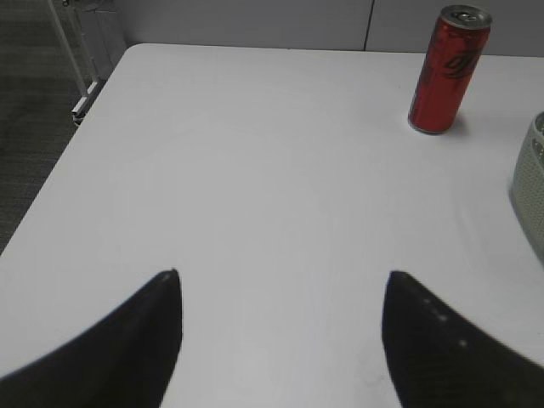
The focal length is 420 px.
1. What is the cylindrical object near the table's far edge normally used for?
It is normally used to hold a drink.
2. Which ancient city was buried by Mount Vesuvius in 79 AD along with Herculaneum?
Pompeii
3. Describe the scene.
A mostly empty white tabletop has a red can standing near its far edge on the right. Part of a grayish-green object shows at the right edge, and two dark, blurry gripper fingers reach in from the bottom. Behind the table are gray panels, with a dark floor visible on the left.
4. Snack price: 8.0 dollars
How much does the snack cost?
The snack costs 8.0 dollars.
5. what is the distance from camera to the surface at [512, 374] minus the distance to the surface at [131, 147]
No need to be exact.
-45 cm
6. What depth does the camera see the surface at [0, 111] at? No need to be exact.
170 cm
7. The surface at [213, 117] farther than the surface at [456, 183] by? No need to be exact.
8 cm
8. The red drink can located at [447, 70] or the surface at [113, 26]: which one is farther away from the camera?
The surface at [113, 26]
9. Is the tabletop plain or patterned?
Plain
